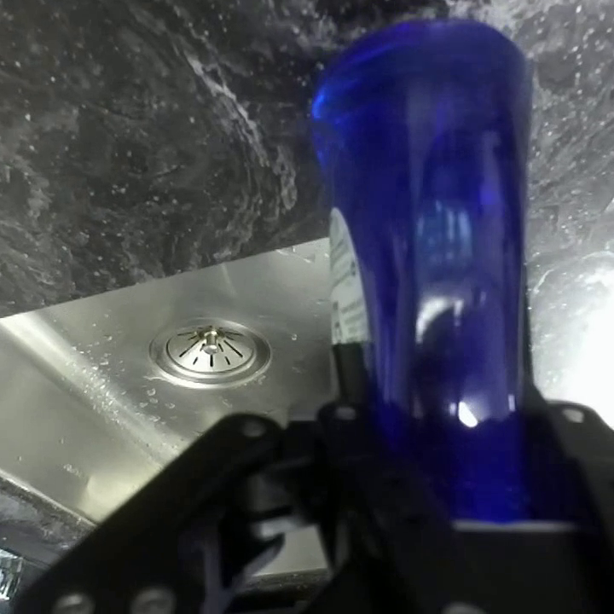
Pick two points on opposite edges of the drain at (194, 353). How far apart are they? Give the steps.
Physical size: about 11.1 cm
Edge pixels: (151, 353), (269, 353)
Size in the image = 269 - 151 = 118 px
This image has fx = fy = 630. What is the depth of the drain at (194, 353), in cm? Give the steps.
Depth = focal length * physical size / size in the image = 630 * 11.1 / 118 = 59.3 cm
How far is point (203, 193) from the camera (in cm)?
25.3
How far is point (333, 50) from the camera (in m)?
0.206
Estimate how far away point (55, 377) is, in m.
0.570
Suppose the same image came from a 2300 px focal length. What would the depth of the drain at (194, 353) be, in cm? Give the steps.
Depth = focal length * physical size / size in the image = 2300 * 11.1 / 118 = 216.4 cm
